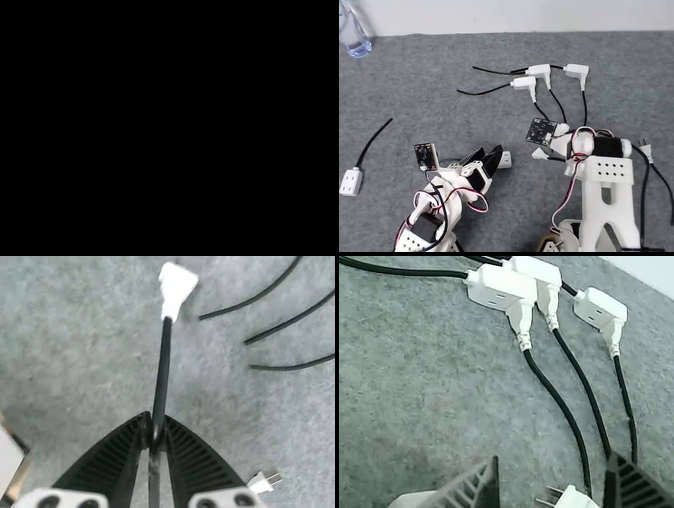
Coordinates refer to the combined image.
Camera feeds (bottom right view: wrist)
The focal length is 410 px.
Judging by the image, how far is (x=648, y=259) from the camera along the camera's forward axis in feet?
1.86

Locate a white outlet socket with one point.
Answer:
(410, 507)

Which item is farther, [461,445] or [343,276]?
[343,276]

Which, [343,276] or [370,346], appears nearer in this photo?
[370,346]

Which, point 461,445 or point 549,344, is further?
point 549,344

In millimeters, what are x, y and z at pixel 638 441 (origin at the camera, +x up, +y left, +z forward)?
(-52, -116, 350)

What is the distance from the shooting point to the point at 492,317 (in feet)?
1.08

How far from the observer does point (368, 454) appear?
0.680 ft

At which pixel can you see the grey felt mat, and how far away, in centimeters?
(343, 362), 23.0 centimeters

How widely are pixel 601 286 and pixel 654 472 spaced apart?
0.25m

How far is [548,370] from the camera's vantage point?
13.11 inches

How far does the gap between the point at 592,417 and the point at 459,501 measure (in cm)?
24.1

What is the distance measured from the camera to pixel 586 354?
1.257 ft

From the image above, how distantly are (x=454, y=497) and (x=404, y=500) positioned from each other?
0.09 meters

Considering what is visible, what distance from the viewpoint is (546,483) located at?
0.26 m

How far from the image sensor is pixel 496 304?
1.084 ft

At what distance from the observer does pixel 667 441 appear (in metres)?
0.38

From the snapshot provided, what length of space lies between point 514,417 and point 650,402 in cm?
18.9

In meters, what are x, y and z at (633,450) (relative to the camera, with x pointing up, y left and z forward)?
(-0.057, -0.107, 0.333)
